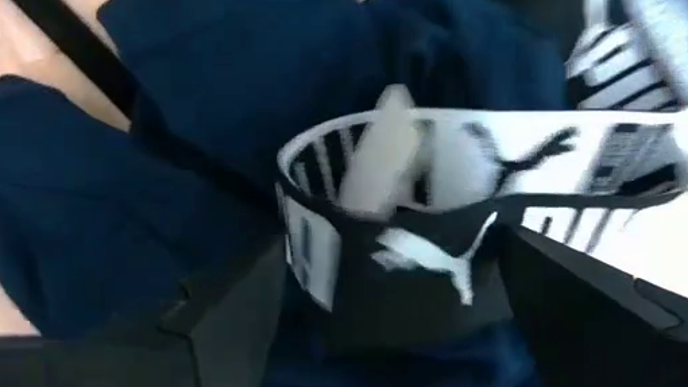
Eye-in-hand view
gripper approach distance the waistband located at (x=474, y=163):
1.1 centimetres
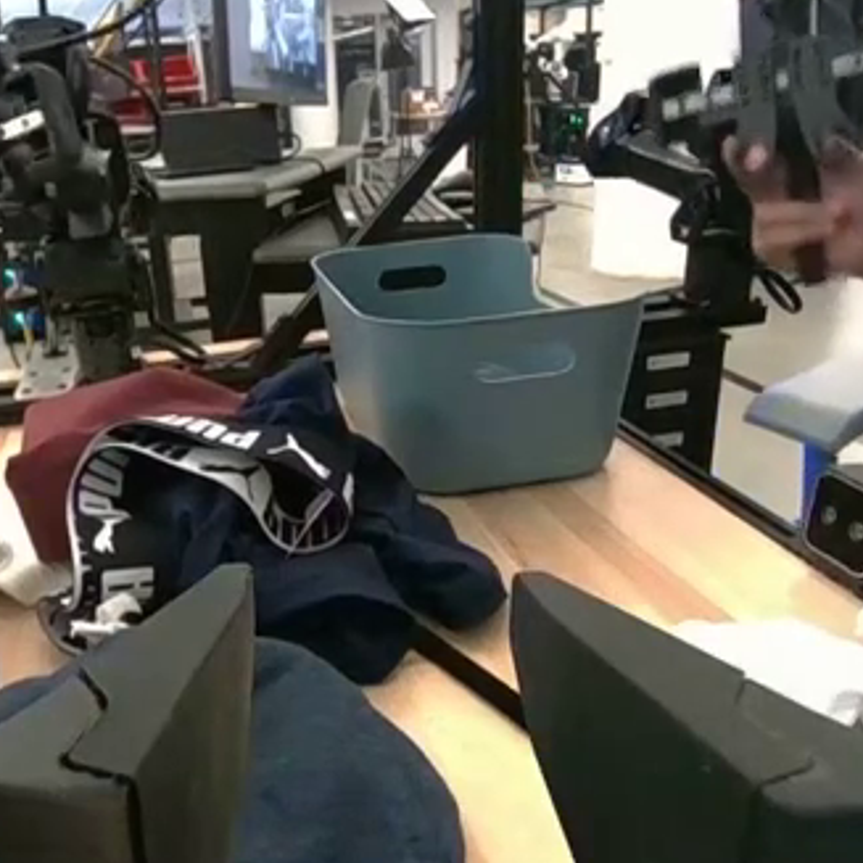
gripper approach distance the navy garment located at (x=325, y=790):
17.1 centimetres
